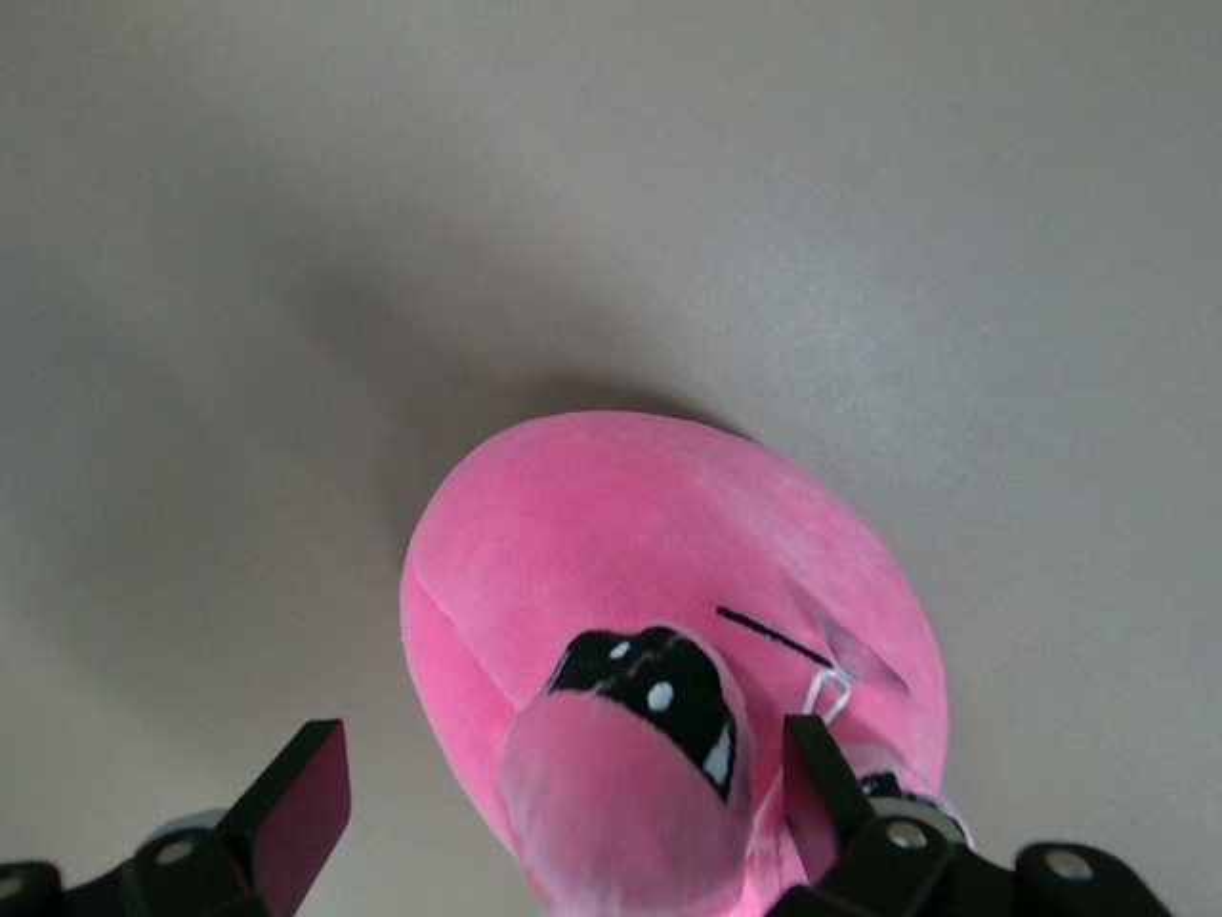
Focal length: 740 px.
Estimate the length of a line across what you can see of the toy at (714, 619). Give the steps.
Real size ≈ 17.4 cm
Endpoints: (459, 781), (864, 525)
Size in the image = √((864 - 459)² + (781 - 525)²) = 479 px
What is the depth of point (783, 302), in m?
0.284
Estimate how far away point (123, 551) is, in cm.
32.7
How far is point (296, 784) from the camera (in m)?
0.126
